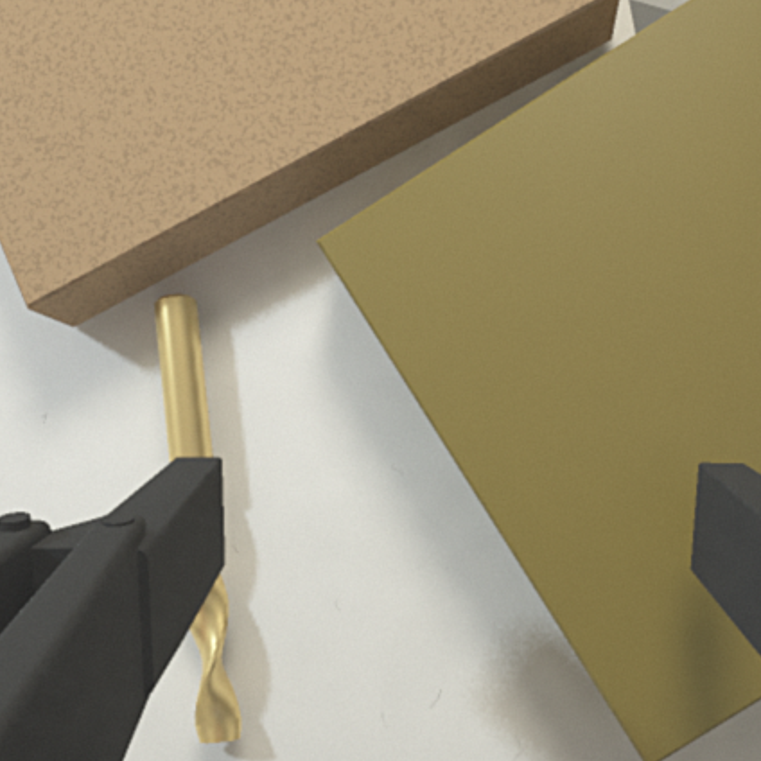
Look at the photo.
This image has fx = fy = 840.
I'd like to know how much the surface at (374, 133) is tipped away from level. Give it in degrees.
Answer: 89 degrees
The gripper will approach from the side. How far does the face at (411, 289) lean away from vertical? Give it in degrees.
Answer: 90 degrees
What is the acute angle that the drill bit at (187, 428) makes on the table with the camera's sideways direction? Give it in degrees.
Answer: 82 degrees
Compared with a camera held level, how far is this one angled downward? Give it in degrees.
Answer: 77 degrees
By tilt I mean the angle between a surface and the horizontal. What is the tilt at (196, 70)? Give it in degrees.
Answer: 0 degrees
